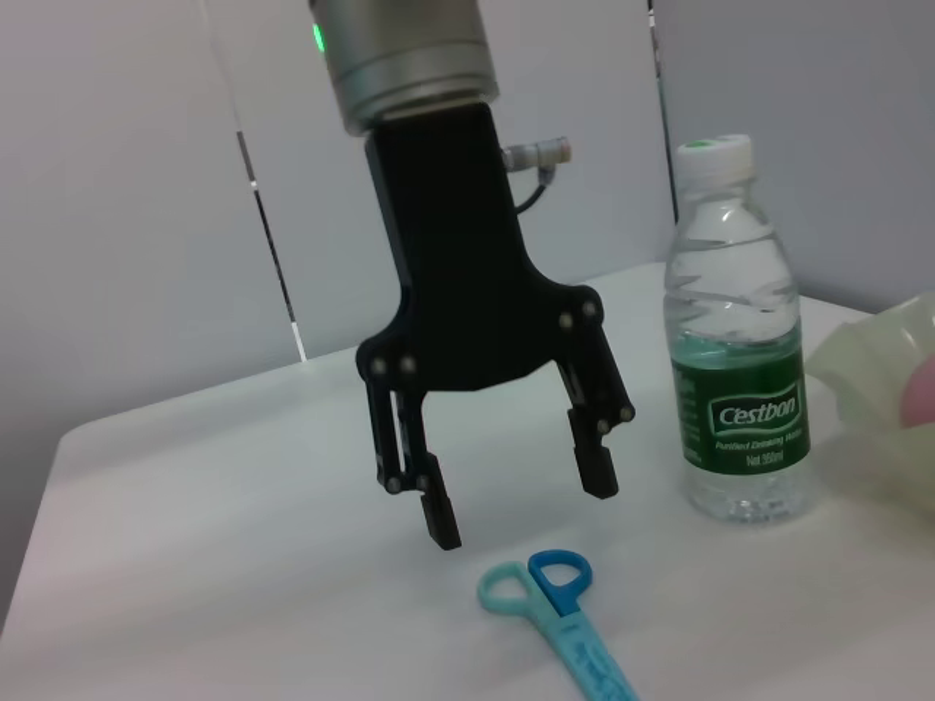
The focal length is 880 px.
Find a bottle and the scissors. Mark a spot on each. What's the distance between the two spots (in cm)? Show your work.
Bottle: pixel (738, 367), depth ≈ 39.1 cm
Scissors: pixel (563, 621), depth ≈ 36.9 cm
Offset in the image plane ≈ 13.2 cm
Depth offset = 39.1 − 36.9 = 2.2 cm
Straight-line distance = √(offset in the image plane² + depth offset²) = √(13.2² + 2.2²) = 13.4 cm
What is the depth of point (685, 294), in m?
0.40
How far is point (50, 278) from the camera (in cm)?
75.9
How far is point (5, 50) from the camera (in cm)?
70.5
